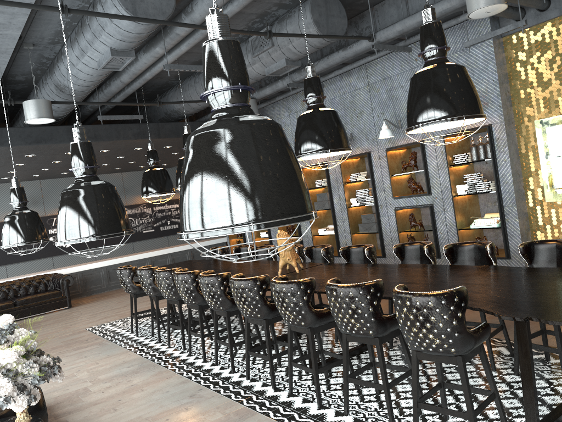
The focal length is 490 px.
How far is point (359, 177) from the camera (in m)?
8.84
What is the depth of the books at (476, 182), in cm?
701.2
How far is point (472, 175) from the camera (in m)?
7.01
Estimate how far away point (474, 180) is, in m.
6.97
